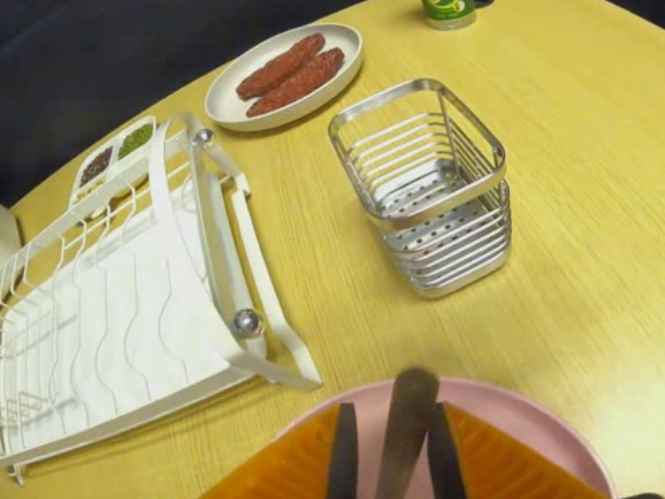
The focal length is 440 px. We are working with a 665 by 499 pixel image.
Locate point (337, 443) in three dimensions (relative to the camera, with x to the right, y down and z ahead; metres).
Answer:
(0.000, 0.065, 0.117)

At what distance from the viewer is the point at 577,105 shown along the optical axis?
303mm

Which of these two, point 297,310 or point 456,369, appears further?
point 297,310

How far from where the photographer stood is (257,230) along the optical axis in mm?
362

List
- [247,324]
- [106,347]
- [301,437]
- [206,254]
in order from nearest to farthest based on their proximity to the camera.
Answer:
[301,437] < [247,324] < [206,254] < [106,347]

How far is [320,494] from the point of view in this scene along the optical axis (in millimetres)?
92

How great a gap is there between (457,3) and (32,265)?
64.2 centimetres

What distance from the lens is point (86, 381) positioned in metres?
0.348

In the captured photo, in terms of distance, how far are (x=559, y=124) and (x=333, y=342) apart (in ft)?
0.834

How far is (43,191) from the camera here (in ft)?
2.085

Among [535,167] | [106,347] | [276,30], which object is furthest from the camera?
[276,30]

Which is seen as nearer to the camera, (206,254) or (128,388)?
(206,254)

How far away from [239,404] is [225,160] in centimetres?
23.5

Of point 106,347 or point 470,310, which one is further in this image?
point 106,347

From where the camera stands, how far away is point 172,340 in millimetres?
329

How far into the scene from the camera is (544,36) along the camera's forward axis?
1.200ft

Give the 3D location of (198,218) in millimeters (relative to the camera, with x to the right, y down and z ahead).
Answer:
(-86, -22, 272)

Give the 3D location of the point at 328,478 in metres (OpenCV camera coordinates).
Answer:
(-0.003, 0.066, 0.098)

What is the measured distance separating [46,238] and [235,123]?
0.247m

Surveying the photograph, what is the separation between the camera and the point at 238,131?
1.500ft

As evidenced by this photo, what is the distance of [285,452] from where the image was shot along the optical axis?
0.113 meters

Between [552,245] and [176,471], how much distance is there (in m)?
0.317

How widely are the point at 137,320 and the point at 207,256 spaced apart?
0.521 ft
